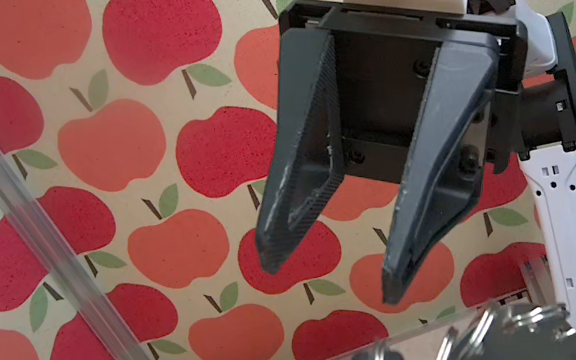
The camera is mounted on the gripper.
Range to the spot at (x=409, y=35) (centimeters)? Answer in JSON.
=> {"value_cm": 17.1}
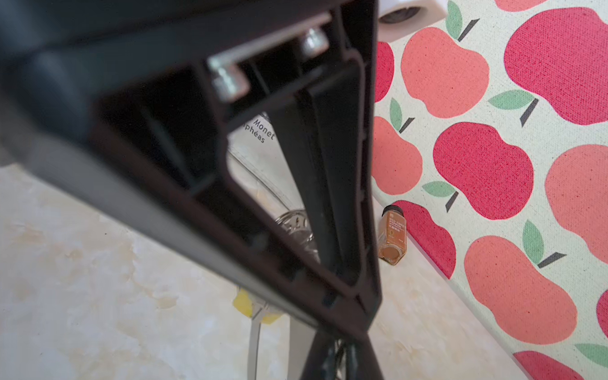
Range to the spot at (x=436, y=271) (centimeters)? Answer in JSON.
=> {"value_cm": 60.2}
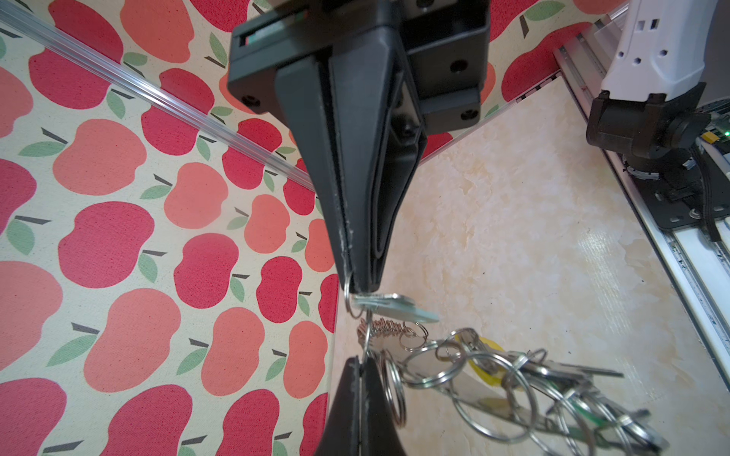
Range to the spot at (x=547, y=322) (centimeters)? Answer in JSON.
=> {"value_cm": 39.4}
